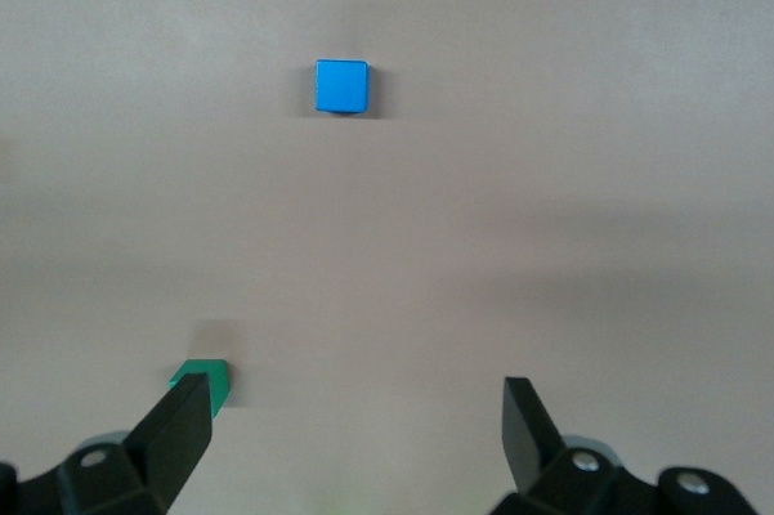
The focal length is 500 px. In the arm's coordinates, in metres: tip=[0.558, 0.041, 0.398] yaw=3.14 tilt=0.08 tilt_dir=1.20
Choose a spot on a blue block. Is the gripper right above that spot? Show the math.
Blue block: pixel (341, 77)
Where the gripper would land: (391, 194)
Gap right in the image ≈ -0.045 m
Gap up in the image ≈ 0.123 m
Image right, in the arm's axes = (cos(yaw), sin(yaw)) = (cos(3.14), sin(3.14)) = (-1.000, 0.002)
Image up, in the arm's axes = (-sin(yaw), cos(yaw)) = (-0.002, -1.000)
Move = gap right × image right + gap up × image up = -0.045 × (-1.000, 0.002) + 0.123 × (-0.002, -1.000) = (0.045, -0.123) m
Target = tip + move = (0.558, 0.041) + (0.045, -0.123) = (0.603, -0.082) m
Length of the move = √(0.045² + (-0.123)²) = 0.131 m
Lined up (within 0.02 m)? 0.131 ≥ 0.02, so no
